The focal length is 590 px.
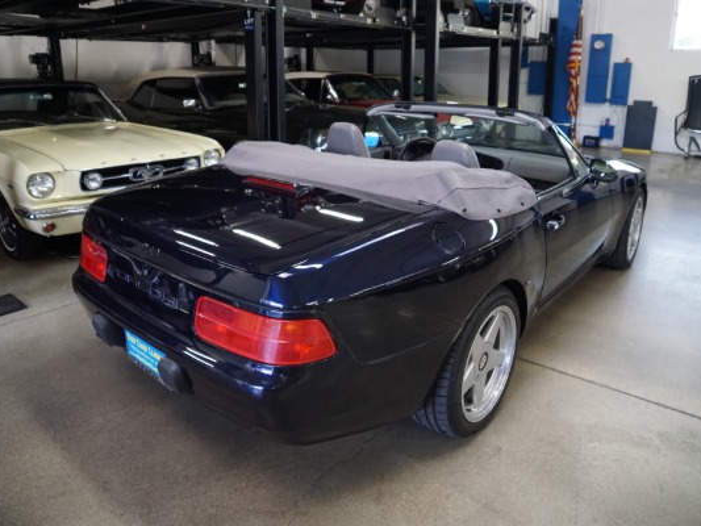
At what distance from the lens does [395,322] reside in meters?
1.77

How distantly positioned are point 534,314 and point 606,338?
2.47 feet

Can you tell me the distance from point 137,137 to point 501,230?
144 inches

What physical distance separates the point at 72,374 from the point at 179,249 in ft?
4.49

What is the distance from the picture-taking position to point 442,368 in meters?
2.05

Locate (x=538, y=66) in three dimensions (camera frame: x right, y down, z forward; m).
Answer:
(3.75, -3.92, 11.83)

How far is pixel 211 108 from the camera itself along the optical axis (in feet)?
22.7

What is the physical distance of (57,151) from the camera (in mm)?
4203

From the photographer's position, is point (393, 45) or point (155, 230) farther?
point (393, 45)

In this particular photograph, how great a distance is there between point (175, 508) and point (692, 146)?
1088 cm

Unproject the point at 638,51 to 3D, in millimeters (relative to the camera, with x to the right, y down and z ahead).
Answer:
(5086, -3727, 10490)

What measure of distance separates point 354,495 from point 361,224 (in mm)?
920

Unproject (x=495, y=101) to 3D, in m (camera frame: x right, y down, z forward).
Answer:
(2.08, -2.32, 8.54)

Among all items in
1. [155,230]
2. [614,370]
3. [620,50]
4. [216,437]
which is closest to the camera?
[155,230]

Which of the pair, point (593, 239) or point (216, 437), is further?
point (593, 239)

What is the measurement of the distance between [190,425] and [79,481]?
46cm

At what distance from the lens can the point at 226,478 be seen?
2093mm

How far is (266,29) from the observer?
15.1 feet

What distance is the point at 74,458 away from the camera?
219 centimetres

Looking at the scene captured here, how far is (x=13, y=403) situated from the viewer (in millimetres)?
2570

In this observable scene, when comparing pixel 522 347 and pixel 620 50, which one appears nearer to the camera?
pixel 522 347

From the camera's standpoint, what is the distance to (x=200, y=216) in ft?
6.67

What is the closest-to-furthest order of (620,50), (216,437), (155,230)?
(155,230) → (216,437) → (620,50)
